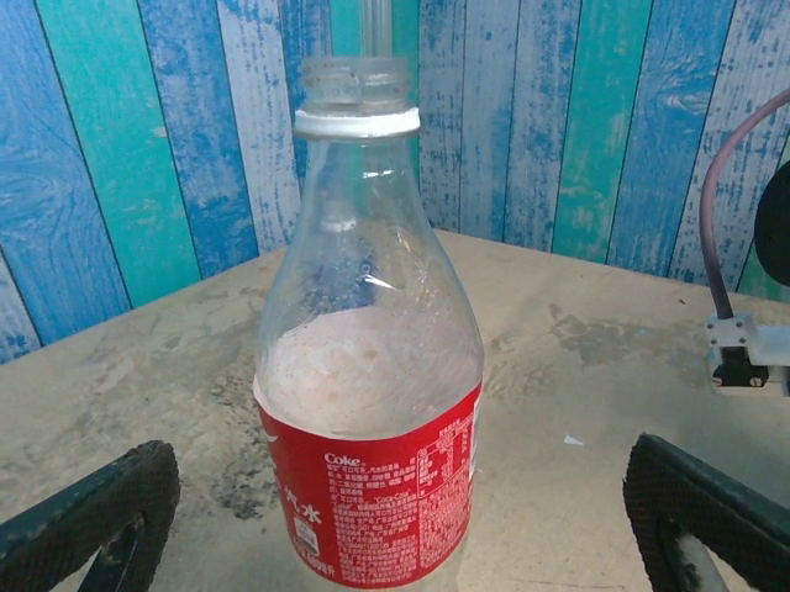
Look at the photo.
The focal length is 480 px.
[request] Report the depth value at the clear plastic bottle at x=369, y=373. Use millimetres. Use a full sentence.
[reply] The clear plastic bottle at x=369, y=373 appears at a camera distance of 122 millimeters.
